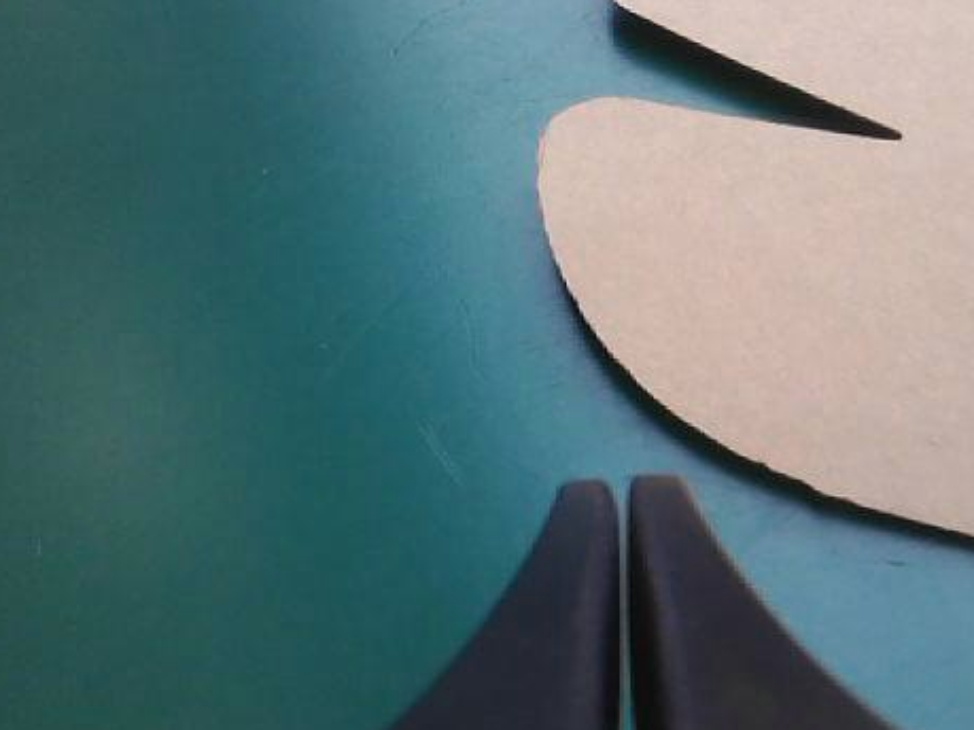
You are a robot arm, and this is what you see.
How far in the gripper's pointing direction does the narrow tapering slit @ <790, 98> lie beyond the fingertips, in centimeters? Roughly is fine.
Close to 20cm.
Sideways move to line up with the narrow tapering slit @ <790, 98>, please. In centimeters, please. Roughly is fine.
Around 5cm to the right.
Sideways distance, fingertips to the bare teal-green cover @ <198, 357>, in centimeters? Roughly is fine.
Should be 11cm to the left.
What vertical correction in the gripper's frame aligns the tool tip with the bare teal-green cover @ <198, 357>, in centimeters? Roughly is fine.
It's 5cm down in the gripper's frame.
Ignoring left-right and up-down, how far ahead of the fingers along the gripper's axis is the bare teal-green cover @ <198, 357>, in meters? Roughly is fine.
0.16m forward.
